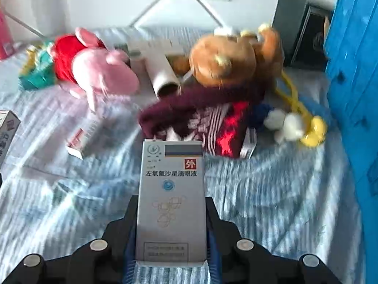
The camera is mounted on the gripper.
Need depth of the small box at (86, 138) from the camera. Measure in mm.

Its depth is about 308 mm.

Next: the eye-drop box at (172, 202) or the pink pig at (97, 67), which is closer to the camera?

Going with the eye-drop box.

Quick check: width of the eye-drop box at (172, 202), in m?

Roughly 0.030 m.

